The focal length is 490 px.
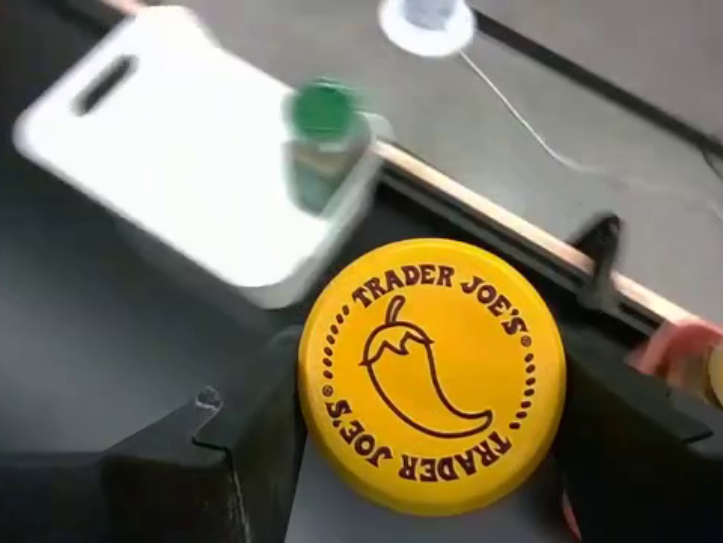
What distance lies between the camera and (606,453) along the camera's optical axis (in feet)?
0.242

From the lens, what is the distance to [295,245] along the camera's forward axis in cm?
36.2

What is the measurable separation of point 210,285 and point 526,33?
1.543 metres

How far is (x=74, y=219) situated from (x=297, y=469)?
0.359 metres

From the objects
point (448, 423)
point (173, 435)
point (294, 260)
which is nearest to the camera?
point (173, 435)

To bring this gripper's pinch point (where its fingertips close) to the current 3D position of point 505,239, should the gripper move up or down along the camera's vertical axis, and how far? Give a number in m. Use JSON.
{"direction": "up", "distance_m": 0.042}

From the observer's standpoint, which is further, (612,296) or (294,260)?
(612,296)

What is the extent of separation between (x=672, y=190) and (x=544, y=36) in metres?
0.629

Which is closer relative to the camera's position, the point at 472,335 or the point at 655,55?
the point at 472,335

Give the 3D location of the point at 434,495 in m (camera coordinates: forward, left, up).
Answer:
(0.081, -0.012, -0.037)

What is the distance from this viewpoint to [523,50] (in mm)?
1514

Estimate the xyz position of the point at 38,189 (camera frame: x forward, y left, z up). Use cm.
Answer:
(38.7, 24.8, 6.3)

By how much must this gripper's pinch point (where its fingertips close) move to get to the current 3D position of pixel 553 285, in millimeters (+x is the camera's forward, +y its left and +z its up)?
(248, -126, 7)

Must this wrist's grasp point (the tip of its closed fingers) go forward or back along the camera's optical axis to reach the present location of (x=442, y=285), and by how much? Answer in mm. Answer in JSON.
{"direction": "back", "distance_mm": 18}

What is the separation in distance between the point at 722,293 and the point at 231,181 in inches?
53.84

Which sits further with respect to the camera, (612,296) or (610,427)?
(612,296)

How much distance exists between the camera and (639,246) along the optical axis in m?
1.288

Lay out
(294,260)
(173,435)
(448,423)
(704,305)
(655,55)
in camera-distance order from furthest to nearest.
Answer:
(655,55) > (704,305) > (294,260) > (448,423) > (173,435)

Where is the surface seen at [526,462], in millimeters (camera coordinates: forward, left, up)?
(81, -28, -32)

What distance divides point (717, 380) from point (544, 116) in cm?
134.4

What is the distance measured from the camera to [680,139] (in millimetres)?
1408

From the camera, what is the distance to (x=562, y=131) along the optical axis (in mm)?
1412

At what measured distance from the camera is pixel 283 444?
8.1 centimetres

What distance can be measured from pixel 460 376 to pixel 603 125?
5.167ft

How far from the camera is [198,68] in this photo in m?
0.370

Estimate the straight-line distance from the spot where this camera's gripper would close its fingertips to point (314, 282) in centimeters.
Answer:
25.8

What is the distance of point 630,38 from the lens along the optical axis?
1.539 meters
